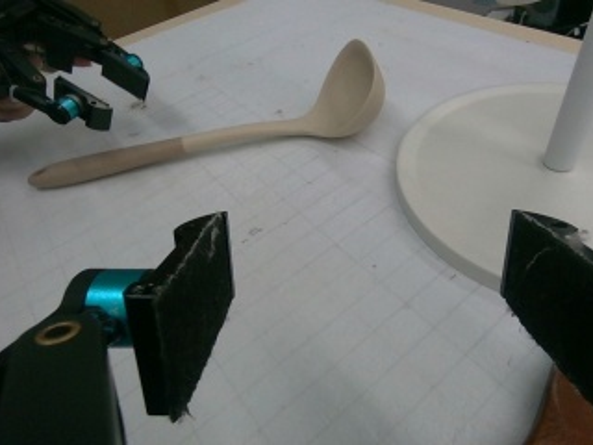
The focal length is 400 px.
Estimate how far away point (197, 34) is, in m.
0.53
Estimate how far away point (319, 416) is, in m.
0.18
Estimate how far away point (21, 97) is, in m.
0.27
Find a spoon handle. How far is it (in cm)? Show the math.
Position in the image: (76, 171)
Opposite edges: (28, 181), (301, 120)
Size in pixels = √((301 − 28)² + (181 − 120)²) = 280 px
Actual size ≈ 22.5 cm
Depth = focal length × actual size ÷ size in pixels = 400 × 22.5 ÷ 280 = 32.1 cm
